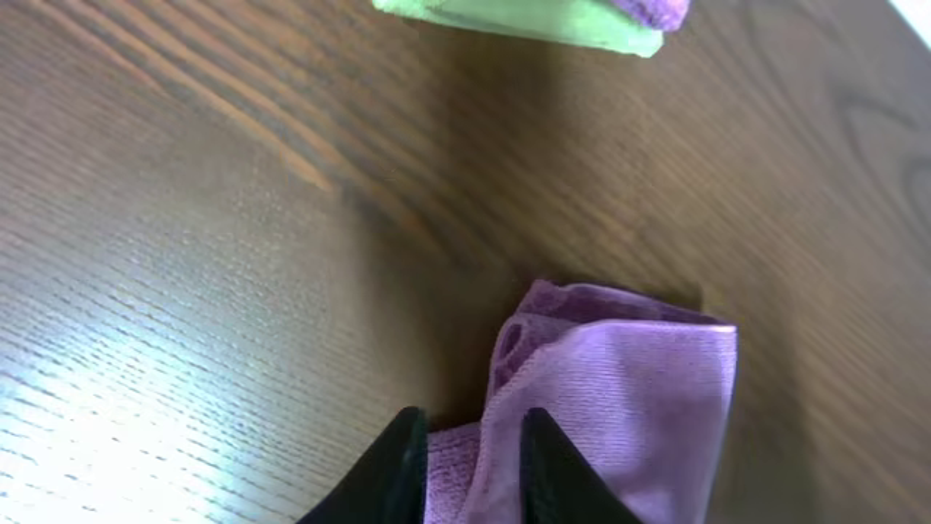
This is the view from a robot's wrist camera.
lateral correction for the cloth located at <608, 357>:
Right
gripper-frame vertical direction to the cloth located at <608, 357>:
Down
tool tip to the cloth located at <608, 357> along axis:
104 millimetres
